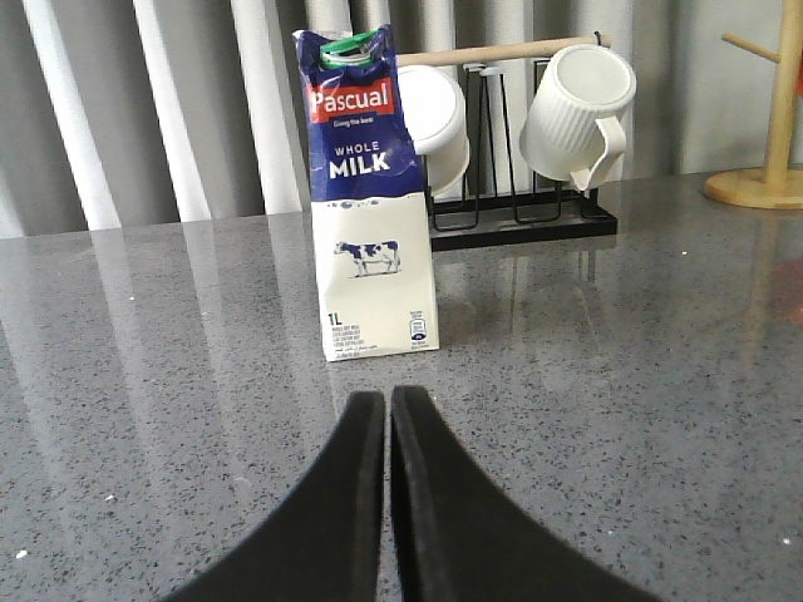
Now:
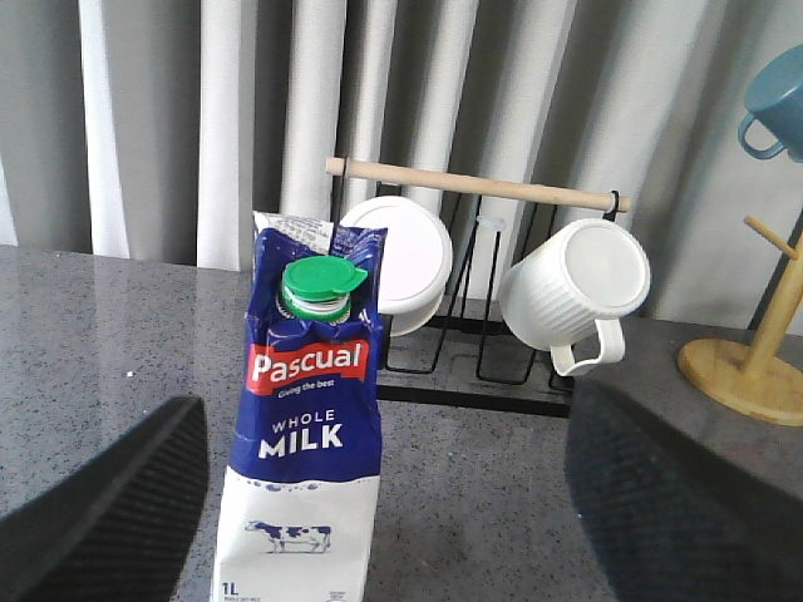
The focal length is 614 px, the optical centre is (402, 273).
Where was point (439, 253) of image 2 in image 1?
[452, 96]
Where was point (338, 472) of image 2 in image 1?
[391, 190]
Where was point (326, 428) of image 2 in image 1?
[375, 156]
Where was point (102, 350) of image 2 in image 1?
[205, 263]
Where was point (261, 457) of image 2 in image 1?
[332, 177]
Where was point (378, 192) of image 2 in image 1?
hidden
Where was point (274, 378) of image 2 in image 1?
[327, 108]
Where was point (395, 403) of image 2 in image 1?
[449, 251]
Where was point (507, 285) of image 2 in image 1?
[522, 132]
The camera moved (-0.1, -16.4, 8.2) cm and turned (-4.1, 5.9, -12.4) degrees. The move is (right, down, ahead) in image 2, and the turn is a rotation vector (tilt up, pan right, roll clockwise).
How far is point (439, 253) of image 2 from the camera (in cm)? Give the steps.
Same point in image 1: (452, 96)
Lens distortion: small
Corrected for the turn = (452, 96) rotated by (4.1, -5.9, 12.4) degrees = (432, 57)
Disparity in y = 57 - 253 = -196 px
Pixels from centre = 57 - 273 = -216 px
Depth = (focal length · move down - pixels from centre · move ahead) / disparity = (614 · (-16.4) - (-216) · 8.2) / (-196) = (-10069.6 - (-1771.2)) / (-196) = -8298.4 / (-196) = 42.3 cm
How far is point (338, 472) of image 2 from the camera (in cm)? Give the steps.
Same point in image 1: (391, 190)
Lens distortion: small
Corrected for the turn = (391, 190) rotated by (4.1, -5.9, 12.4) degrees = (351, 137)
Disparity in y = 137 - 472 = -335 px
Pixels from centre = 137 - 273 = -136 px
Depth = (focal length · move down - pixels from centre · move ahead) / disparity = (614 · (-16.4) - (-136) · 8.2) / (-335) = (-10069.6 - (-1115.2)) / (-335) = -8954.4 / (-335) = 26.7 cm
